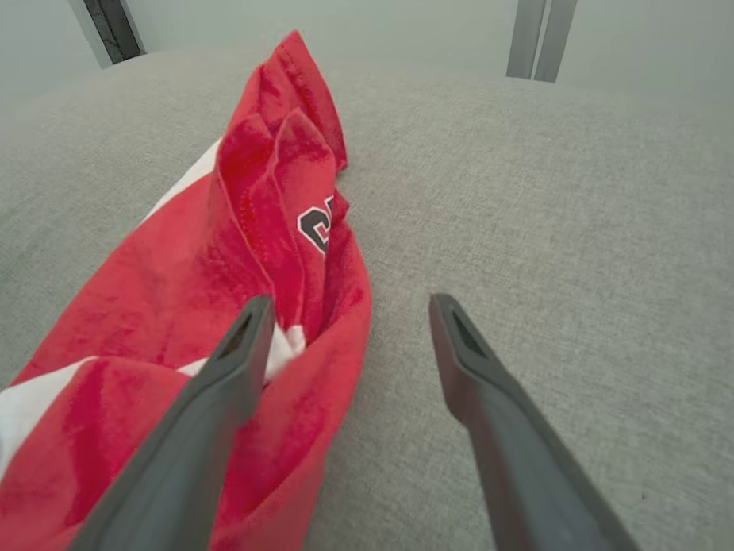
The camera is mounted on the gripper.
> How far apart, point to point, are the spot at (x=620, y=462) and the spot at (x=647, y=314)? Measure in centimetres. No need to be exact. Answer in JSON.
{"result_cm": 7}
> How much depth separates the spot at (x=532, y=310) from the spot at (x=638, y=84)? Measure in centimetres. No need to be exact. Answer in JSON.
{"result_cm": 39}
> When you look at this photo, can you tell me which of the two, the spot at (x=647, y=314) or the spot at (x=665, y=529), is positioned farther away from the camera that took it? Answer in JSON.
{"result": "spot at (x=647, y=314)"}
> Has the spot at (x=620, y=462) got more than 6 centimeters of space between it and the camera? Answer in JSON.
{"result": true}
> Any idea how far the spot at (x=532, y=310) is from the spot at (x=665, y=529)? Measure in centimetres. No need to be exact. Answer in JSON.
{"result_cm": 8}
> Compute the depth of the spot at (x=1, y=34) in camera coordinates. Measure in centimetres. No need to be exact. Answer in JSON.
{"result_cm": 64}
> From the camera, how far is the spot at (x=632, y=190)? Measure in centimetres. No need to be exact. Answer in JSON.
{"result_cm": 22}
